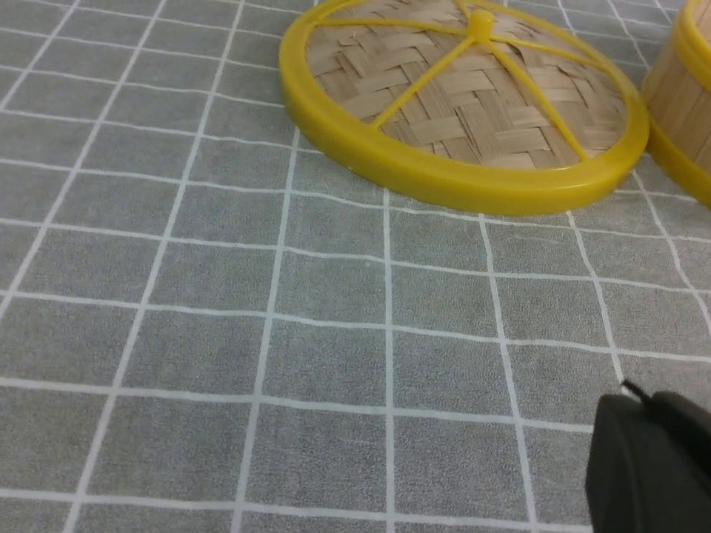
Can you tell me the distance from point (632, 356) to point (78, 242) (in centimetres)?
23.5

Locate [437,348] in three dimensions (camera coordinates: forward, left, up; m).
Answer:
(0.267, -0.033, -0.033)

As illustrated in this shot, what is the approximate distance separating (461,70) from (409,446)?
21.8 centimetres

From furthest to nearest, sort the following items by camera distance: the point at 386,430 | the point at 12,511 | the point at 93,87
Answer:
the point at 93,87 > the point at 386,430 > the point at 12,511

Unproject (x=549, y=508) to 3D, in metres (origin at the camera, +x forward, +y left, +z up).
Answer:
(0.225, -0.066, -0.082)

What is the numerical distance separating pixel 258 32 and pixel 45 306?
0.243 meters

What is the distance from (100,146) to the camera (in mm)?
326

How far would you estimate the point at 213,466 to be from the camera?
21.9 centimetres

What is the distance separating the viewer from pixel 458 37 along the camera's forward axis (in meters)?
0.384

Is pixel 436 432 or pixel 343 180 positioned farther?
pixel 343 180

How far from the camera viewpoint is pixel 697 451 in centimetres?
9.4

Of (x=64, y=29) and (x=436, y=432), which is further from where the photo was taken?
(x=64, y=29)

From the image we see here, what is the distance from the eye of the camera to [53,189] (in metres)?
0.301

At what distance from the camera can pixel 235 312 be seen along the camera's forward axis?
0.873 ft

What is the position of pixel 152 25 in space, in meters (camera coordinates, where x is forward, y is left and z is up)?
(0.415, 0.123, 0.146)

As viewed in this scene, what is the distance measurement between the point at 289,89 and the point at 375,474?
21.7 cm

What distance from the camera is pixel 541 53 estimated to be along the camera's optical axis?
0.392 meters

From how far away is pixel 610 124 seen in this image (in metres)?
0.375

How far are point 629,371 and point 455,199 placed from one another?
0.114 meters

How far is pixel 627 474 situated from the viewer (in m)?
0.092

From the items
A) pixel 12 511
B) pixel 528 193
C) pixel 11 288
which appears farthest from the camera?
pixel 528 193

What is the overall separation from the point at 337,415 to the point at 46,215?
154 mm
